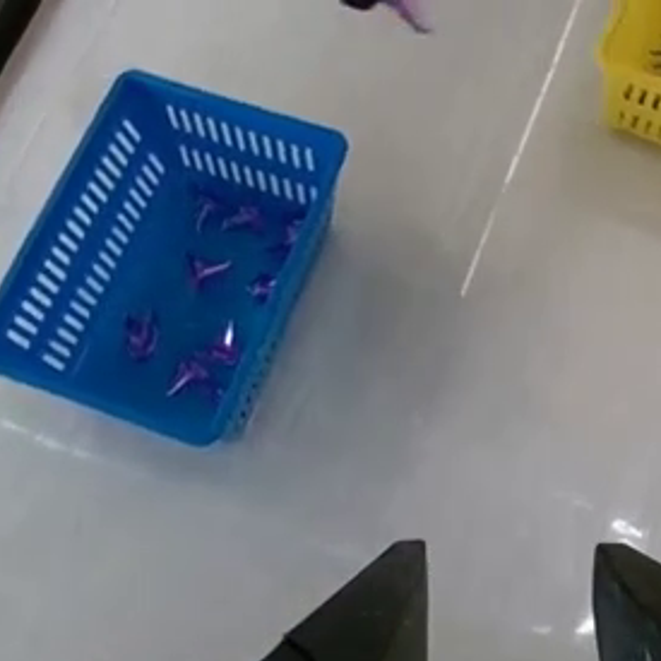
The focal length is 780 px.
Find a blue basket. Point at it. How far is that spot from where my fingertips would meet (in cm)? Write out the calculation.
Where the fingertips would meet: pixel (514, 577), depth: about 11.0 cm
Blue basket: pixel (181, 147), depth: about 38.5 cm
Ahead = object depth - fingertip depth = 38.5 - 11.0 = 27.5 cm
Right of the fingertips: about -14.0 cm
Down from the fingertips: about -16.5 cm
Total distance = sqrt(ahead^2 + right^2 + down^2) = sqrt(27.5^2 + (-14.0)^2 + (-16.5)^2) = 35.0 cm
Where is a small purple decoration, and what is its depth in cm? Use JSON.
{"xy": [203, 268], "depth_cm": 38.7}
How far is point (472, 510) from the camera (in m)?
0.36
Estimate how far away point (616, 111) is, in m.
0.39
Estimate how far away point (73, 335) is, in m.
0.37
